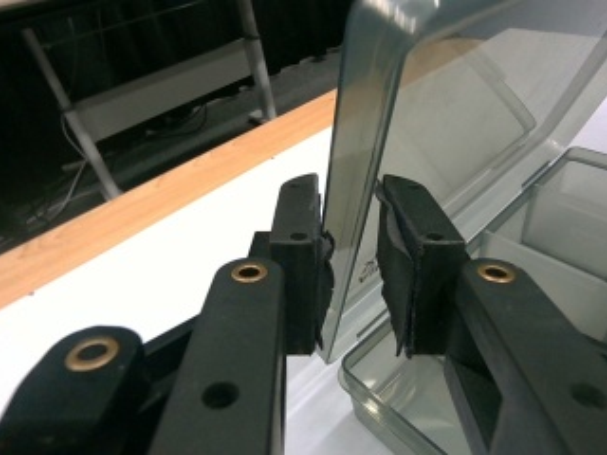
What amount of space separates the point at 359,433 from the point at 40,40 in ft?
5.055

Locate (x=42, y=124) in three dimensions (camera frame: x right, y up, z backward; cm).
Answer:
(-99.6, 39.6, -160.3)

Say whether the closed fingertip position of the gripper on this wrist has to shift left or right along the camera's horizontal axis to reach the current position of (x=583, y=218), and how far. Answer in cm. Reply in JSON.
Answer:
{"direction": "right", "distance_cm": 12.6}

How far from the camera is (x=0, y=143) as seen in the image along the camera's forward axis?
1.549 metres

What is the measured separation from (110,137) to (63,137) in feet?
0.752

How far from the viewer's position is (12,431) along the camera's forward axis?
0.048 m

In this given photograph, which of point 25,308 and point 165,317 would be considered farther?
point 25,308

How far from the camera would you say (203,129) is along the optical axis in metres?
1.977

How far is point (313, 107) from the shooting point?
0.476m

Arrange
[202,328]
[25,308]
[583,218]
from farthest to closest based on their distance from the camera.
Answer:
[25,308] > [583,218] > [202,328]

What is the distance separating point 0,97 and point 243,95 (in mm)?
1078

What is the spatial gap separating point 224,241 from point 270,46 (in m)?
2.038

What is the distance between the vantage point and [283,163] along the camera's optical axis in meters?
0.349

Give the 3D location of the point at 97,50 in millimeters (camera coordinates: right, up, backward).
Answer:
(-746, 645, -1514)

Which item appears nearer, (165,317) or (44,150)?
(165,317)

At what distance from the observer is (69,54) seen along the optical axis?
55.60 inches

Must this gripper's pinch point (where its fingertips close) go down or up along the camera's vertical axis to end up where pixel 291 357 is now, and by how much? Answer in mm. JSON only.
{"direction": "down", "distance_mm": 58}

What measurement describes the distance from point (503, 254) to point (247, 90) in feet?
7.346

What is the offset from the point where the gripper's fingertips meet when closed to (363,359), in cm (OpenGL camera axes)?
(0.7, -4.4, -4.4)

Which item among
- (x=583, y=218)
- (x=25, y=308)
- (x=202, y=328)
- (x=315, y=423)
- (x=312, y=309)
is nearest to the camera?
(x=202, y=328)

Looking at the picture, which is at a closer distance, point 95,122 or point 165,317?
point 165,317

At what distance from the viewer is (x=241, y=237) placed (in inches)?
11.12

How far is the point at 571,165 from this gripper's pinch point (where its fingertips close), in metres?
0.183

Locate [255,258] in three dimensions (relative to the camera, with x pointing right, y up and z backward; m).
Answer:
(-0.009, -0.006, -0.077)

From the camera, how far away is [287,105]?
79.06 inches

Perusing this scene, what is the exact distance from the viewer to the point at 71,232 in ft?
1.164

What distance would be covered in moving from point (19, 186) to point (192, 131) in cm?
73.6
